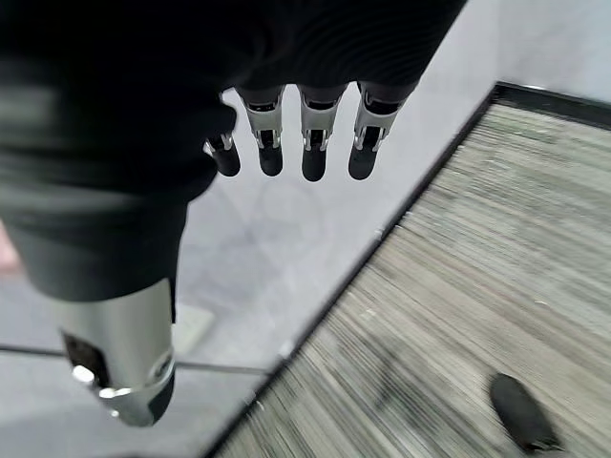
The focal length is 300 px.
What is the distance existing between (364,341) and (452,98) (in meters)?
0.527

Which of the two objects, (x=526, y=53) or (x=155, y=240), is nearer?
(x=155, y=240)

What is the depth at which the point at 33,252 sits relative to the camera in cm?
6.1

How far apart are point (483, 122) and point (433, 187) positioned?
0.629 ft

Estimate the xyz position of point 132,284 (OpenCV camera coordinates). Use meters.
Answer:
(-0.036, 0.009, 0.068)

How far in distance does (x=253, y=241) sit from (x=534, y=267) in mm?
515

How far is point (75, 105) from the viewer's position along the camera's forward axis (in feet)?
0.161

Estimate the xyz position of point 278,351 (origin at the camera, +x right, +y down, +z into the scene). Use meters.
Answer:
(-0.032, 0.261, 0.724)

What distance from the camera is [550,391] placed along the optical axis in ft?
1.555

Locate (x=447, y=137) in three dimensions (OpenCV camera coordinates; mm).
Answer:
(340, -230, 661)

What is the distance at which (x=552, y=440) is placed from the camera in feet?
1.469

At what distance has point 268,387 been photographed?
0.767m

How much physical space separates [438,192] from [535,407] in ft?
1.496

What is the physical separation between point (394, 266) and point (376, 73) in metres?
0.660

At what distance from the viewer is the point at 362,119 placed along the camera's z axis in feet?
0.435

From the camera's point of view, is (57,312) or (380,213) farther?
(380,213)

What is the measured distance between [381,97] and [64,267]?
10.9cm

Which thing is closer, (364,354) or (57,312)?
(57,312)

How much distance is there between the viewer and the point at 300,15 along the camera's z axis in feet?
0.216

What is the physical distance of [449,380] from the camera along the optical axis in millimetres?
551

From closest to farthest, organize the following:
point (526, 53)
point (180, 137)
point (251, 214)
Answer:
point (180, 137)
point (251, 214)
point (526, 53)

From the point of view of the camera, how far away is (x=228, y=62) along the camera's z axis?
60mm

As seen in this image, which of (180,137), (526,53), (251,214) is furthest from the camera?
(526,53)
